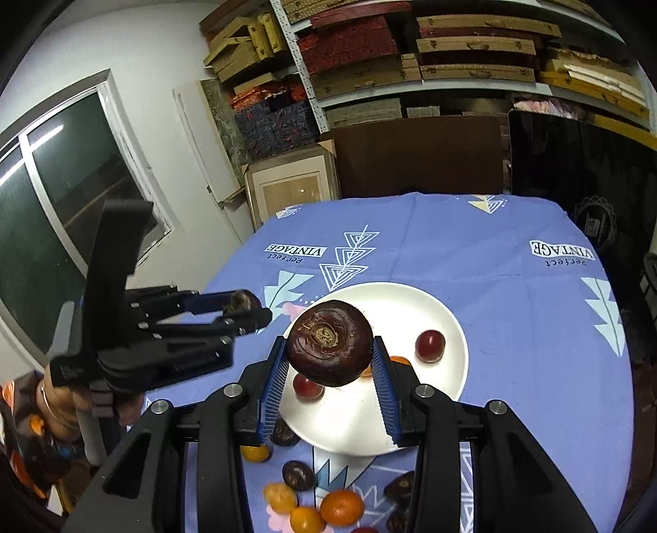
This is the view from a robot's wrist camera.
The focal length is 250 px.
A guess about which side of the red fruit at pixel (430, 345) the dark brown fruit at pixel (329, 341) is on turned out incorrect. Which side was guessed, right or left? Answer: right
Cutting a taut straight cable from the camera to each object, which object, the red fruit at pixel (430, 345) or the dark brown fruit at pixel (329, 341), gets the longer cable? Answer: the red fruit
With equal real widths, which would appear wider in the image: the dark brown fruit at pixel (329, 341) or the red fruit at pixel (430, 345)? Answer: the dark brown fruit
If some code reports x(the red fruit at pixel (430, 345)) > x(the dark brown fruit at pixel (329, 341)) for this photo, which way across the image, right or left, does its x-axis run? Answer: right
